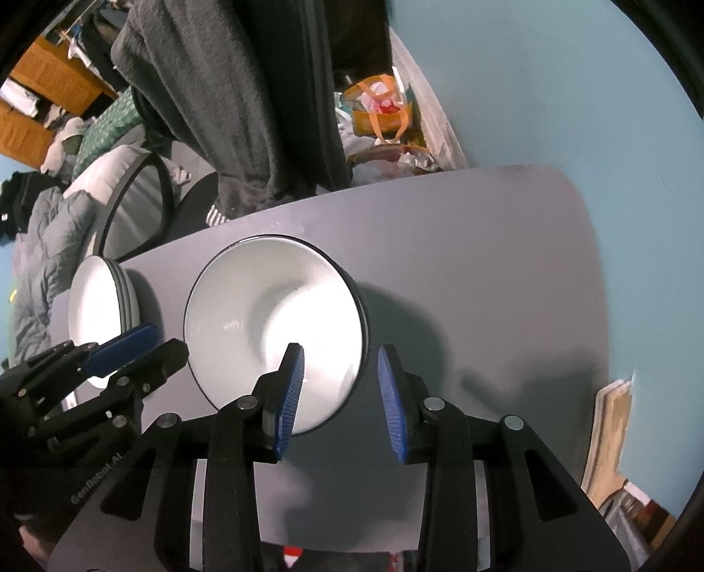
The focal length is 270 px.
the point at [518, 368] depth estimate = 179mm
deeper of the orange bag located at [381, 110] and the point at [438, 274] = the orange bag located at [381, 110]
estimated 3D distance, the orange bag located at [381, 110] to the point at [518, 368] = 730mm
